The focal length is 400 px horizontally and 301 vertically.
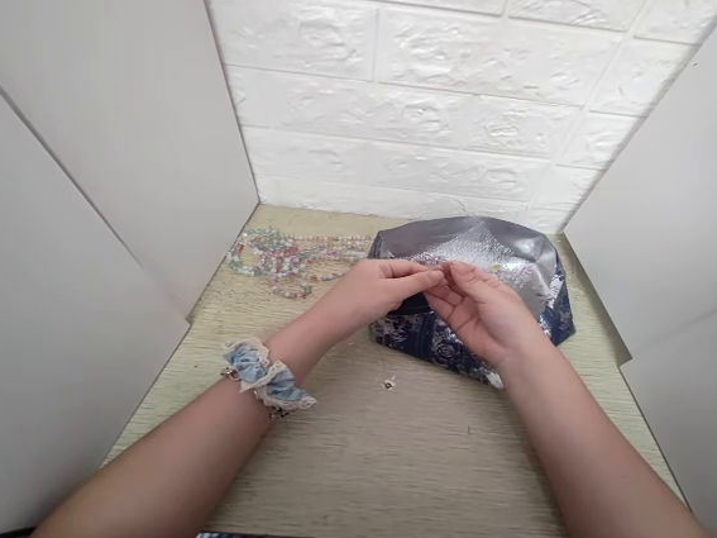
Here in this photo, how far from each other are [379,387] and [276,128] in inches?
13.63

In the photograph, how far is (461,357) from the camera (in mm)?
334

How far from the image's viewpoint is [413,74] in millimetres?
341

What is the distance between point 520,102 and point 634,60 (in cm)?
9.6

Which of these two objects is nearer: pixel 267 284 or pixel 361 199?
pixel 267 284

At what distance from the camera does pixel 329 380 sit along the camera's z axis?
1.132 ft

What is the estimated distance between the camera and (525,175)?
16.73 inches

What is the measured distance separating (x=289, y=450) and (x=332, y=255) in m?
0.241

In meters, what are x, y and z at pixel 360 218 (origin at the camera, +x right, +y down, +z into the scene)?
(0.004, -0.085, 0.509)

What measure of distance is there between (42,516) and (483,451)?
26.6 cm

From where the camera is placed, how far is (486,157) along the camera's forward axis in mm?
410

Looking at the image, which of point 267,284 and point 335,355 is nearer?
point 335,355

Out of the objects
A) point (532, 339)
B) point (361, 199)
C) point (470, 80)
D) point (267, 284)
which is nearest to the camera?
point (532, 339)

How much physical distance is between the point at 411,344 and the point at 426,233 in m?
0.161

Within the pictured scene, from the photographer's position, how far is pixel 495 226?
431mm

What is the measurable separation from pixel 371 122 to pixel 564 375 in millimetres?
342

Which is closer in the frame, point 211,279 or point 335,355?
point 335,355

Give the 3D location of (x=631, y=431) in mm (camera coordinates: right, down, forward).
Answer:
(224, 177, 318)

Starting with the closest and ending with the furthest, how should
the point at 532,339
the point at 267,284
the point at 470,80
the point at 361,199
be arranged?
the point at 532,339
the point at 470,80
the point at 267,284
the point at 361,199

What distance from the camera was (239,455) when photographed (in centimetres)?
26.8

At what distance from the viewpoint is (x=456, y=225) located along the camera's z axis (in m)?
0.432

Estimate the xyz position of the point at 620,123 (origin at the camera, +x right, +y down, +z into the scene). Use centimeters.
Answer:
(25.0, -18.5, 35.3)

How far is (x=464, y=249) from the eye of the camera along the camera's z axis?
44.3cm
